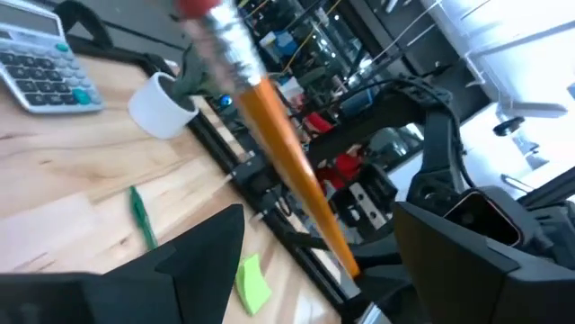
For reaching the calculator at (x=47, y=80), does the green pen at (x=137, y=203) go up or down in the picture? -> up
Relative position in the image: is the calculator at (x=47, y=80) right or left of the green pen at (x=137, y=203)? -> left
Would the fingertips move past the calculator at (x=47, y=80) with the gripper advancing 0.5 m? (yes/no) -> yes
